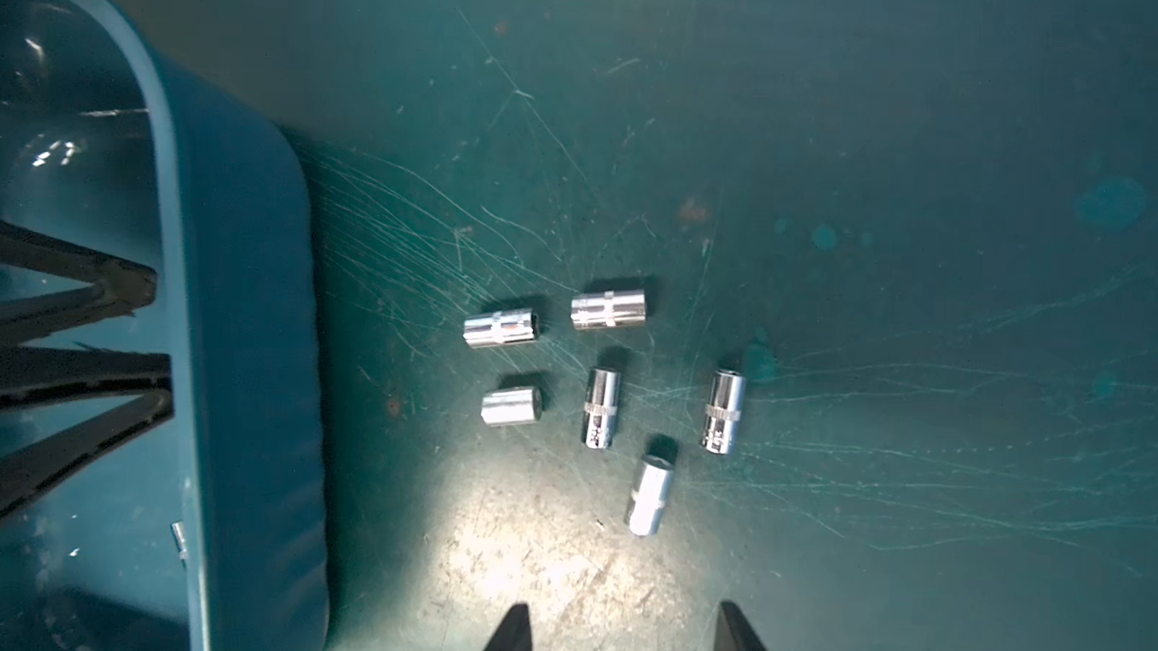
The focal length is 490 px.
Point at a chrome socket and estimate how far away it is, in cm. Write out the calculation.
Position in the image: (513, 326)
Edge pixels: (464, 332), (538, 324)
Apparent size = √((538 − 464)² + (332 − 324)²) = 74 px
Physical size ≈ 2.8 cm
Depth = focal length × physical size ÷ apparent size = 490 × 2.8 ÷ 74 = 18.5 cm
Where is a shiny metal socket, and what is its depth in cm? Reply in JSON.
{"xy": [729, 383], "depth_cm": 16.5}
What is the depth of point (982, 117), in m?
0.159
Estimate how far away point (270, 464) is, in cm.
16.0
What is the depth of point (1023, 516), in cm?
16.4
